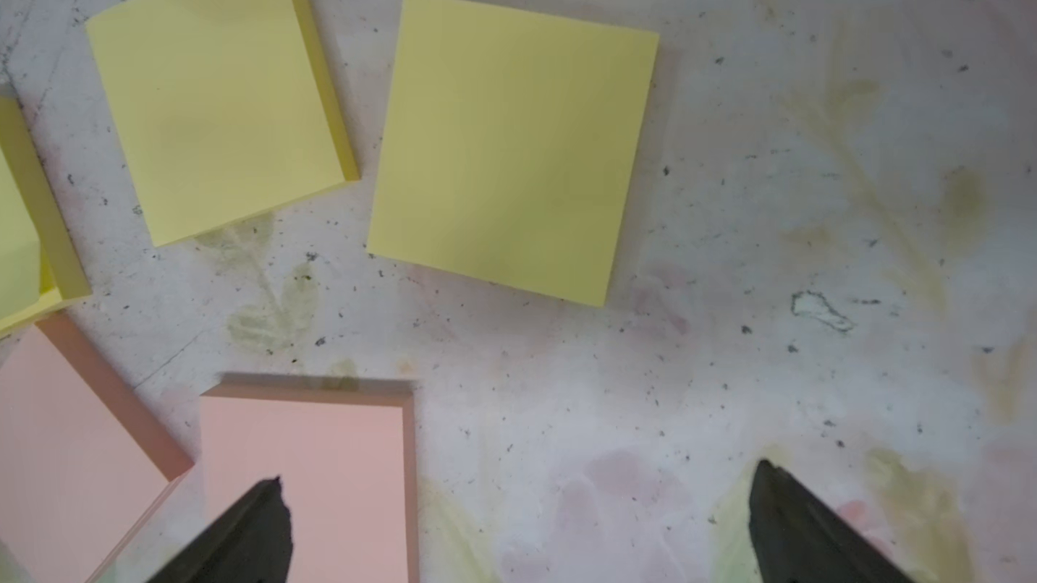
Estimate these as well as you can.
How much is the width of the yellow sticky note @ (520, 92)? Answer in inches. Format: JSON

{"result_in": 3.0}

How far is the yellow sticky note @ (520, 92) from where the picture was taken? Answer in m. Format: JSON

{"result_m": 0.146}

